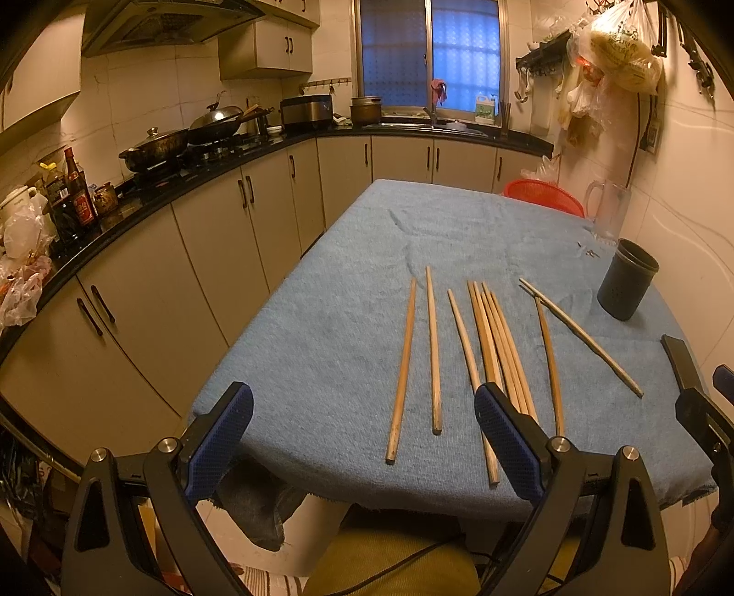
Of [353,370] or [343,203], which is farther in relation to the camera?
[343,203]

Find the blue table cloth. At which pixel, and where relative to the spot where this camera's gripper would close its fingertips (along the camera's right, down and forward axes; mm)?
[349,294], offset (-18, -48, 213)

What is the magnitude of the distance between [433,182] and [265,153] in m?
0.978

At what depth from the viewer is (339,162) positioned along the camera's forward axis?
1.612 m

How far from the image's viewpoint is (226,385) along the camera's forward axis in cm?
24.0

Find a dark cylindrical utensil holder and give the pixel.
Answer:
(627, 285)

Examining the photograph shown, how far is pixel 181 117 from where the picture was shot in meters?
1.027

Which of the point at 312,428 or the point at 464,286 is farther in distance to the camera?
the point at 464,286

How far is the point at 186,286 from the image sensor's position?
842mm

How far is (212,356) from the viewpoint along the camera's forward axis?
3.371 ft

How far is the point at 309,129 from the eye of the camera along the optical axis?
1.502 meters

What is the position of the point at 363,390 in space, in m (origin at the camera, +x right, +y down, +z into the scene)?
(-0.001, 0.075, 0.239)

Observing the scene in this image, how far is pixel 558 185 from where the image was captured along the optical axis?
3.677ft

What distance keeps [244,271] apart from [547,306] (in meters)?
1.169

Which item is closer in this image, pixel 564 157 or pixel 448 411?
pixel 448 411

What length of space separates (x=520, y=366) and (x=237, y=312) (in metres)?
1.178

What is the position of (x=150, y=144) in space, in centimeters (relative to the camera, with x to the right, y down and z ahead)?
(-79.6, -59.9, 69.1)

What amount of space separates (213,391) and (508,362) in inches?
11.42

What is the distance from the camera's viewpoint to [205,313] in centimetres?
96.7
